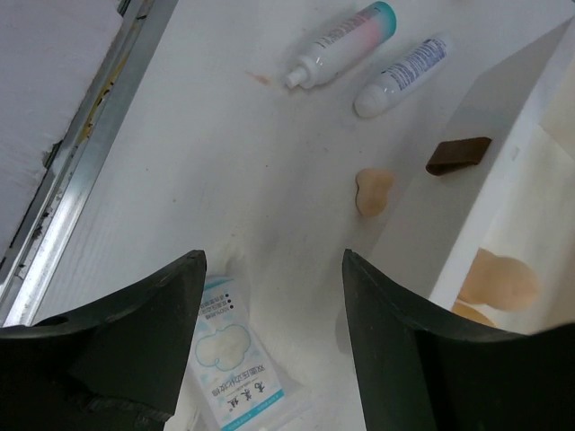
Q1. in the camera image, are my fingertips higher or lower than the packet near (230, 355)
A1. Higher.

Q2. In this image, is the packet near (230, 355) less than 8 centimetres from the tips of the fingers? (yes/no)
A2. No.

